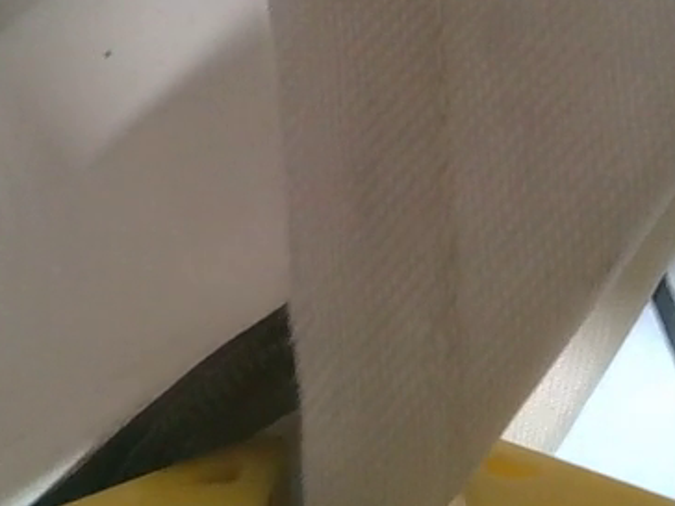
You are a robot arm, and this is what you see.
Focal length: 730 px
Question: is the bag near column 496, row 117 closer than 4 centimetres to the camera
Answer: no

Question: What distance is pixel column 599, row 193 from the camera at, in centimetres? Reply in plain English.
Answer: The camera sees pixel column 599, row 193 at a depth of 6.6 centimetres.

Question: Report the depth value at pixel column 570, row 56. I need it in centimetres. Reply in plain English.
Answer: The range from the camera to pixel column 570, row 56 is 6.5 centimetres.

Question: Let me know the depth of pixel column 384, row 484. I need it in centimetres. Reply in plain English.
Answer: Along the camera's viewing axis, pixel column 384, row 484 is 6.7 centimetres out.

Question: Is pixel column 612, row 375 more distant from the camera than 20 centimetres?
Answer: no

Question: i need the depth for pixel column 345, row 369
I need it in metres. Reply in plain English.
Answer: The camera is separated from pixel column 345, row 369 by 0.064 metres.

